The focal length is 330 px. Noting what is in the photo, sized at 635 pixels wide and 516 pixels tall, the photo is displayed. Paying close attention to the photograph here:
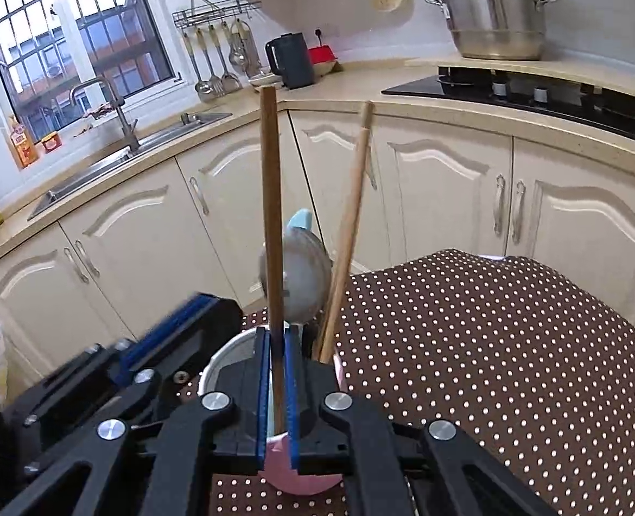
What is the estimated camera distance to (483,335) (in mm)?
278

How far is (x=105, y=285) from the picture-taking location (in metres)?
0.912

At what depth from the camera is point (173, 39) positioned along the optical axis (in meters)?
1.191

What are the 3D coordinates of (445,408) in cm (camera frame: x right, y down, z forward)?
(10.5, 11.9, 23.2)

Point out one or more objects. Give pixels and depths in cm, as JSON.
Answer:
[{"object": "upright wooden chopstick", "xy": [272, 221], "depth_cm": 11.6}, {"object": "pink cup", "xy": [302, 482], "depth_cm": 18.1}]

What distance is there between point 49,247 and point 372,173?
3.255 feet

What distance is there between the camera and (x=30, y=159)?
38.89 inches

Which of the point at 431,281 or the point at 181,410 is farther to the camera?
the point at 431,281

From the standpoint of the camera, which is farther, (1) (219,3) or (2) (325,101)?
(1) (219,3)

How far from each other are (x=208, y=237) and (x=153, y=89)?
0.822 metres

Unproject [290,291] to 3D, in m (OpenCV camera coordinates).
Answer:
(-0.014, 0.017, 0.172)

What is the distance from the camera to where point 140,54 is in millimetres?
1190

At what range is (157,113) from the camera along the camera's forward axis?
128.4 centimetres

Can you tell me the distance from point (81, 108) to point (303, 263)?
61.69 inches

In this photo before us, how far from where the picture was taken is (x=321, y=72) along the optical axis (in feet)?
4.519

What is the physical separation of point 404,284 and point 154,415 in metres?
0.308

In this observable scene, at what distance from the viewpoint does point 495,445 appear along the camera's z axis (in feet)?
0.638

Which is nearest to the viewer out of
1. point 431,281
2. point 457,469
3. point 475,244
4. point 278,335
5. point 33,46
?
point 457,469
